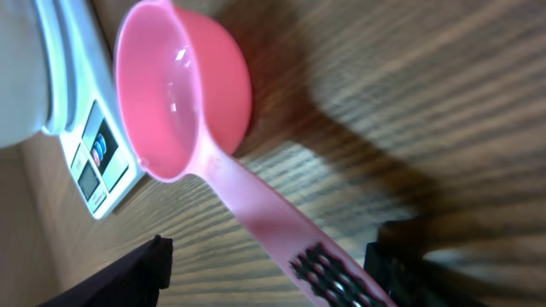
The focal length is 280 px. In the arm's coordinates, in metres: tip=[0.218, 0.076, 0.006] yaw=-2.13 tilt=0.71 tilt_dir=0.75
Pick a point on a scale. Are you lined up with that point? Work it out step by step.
Scale: at (84, 120)
Spot straight below the gripper: (310, 225)
Offset right in the image ≈ -0.204 m
Offset up in the image ≈ 0.027 m
Image right, in the arm's axes = (cos(yaw), sin(yaw)) = (cos(-2.13), sin(-2.13)) = (-0.531, -0.848)
Image up, in the arm's axes = (-sin(yaw), cos(yaw)) = (0.848, -0.531)
Move = offset right * image right + offset up * image up = -0.204 * (-0.531, -0.848) + 0.027 * (0.848, -0.531) = (0.131, 0.159) m
New position = tip + move = (0.218, 0.076) + (0.131, 0.159) = (0.349, 0.235) m
Distance to move = sqrt(0.131^2 + 0.159^2) = 0.206 m
Lined up (within 0.02 m)? 0.206 >= 0.02, so no
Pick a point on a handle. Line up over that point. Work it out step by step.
Handle: at (285, 231)
Spot straight below the gripper: (310, 225)
Offset right in the image ≈ 0.014 m (measured parallel to the ground, though from here the point appears left of the landing spot)
Offset up in the image ≈ 0.019 m (measured parallel to the ground, though from here the point appears below the landing spot)
Image right, in the arm's axes = (cos(yaw), sin(yaw)) = (cos(-2.13), sin(-2.13)) = (-0.531, -0.848)
Image up, in the arm's axes = (-sin(yaw), cos(yaw)) = (0.848, -0.531)
Move = offset right * image right + offset up * image up = 0.014 * (-0.531, -0.848) + 0.019 * (0.848, -0.531) = (0.009, -0.022) m
New position = tip + move = (0.218, 0.076) + (0.009, -0.022) = (0.227, 0.054) m
Distance to move = sqrt(0.009^2 + (-0.022)^2) = 0.024 m
Lined up to begin with (within 0.02 m)? 0.024 >= 0.02, so no
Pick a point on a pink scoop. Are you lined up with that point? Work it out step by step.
Pink scoop: at (182, 82)
Spot straight below the gripper: (310, 225)
Offset right in the image ≈ -0.061 m
Offset up in the image ≈ 0.058 m
Image right, in the arm's axes = (cos(yaw), sin(yaw)) = (cos(-2.13), sin(-2.13)) = (-0.531, -0.848)
Image up, in the arm's axes = (-sin(yaw), cos(yaw)) = (0.848, -0.531)
Move = offset right * image right + offset up * image up = -0.061 * (-0.531, -0.848) + 0.058 * (0.848, -0.531) = (0.082, 0.021) m
New position = tip + move = (0.218, 0.076) + (0.082, 0.021) = (0.300, 0.097) m
Distance to move = sqrt(0.082^2 + 0.021^2) = 0.085 m
Lined up (within 0.02 m)? 0.085 >= 0.02, so no
